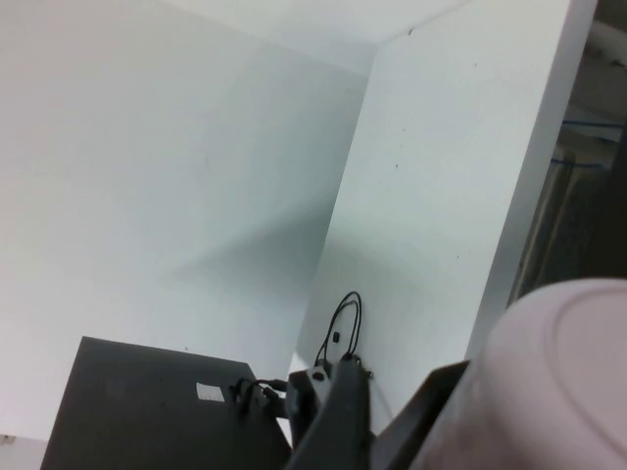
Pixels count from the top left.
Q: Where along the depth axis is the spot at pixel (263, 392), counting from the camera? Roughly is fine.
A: 36 in
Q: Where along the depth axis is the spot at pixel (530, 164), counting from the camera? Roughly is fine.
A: 25 in
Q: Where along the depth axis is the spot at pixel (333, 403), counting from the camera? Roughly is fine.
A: 4 in
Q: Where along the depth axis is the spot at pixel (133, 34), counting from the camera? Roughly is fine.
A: 46 in
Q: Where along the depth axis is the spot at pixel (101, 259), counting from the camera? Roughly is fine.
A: 48 in
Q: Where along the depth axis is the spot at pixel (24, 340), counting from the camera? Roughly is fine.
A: 48 in
